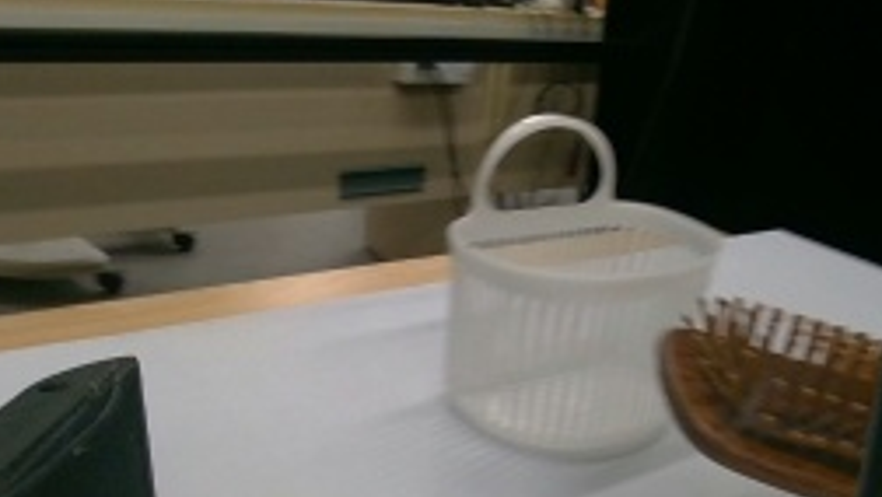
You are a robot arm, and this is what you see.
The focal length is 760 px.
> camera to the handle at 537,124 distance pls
Depth: 37.0 centimetres.
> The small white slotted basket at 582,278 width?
10.8 centimetres, roughly.
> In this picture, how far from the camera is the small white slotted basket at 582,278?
31.2 centimetres from the camera.
